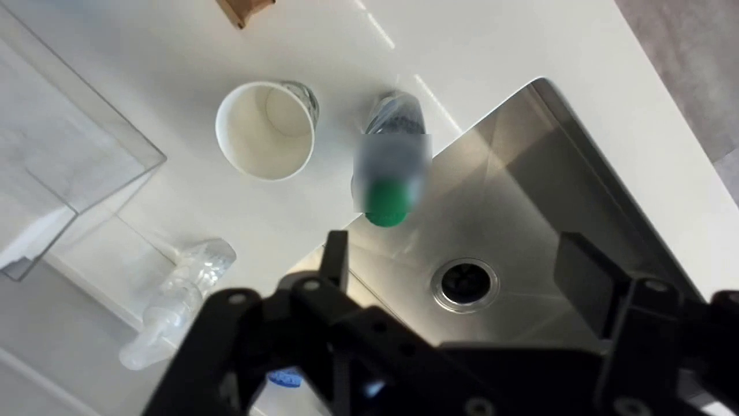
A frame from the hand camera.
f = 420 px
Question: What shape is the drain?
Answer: The drain is round.

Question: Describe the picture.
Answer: A black gripper is held over a white counter with a metal sink, a white cup, a bottle with a green cap and some clear plastic items.

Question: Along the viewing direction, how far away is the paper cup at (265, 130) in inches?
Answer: 18.1

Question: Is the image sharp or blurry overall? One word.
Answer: Blurry

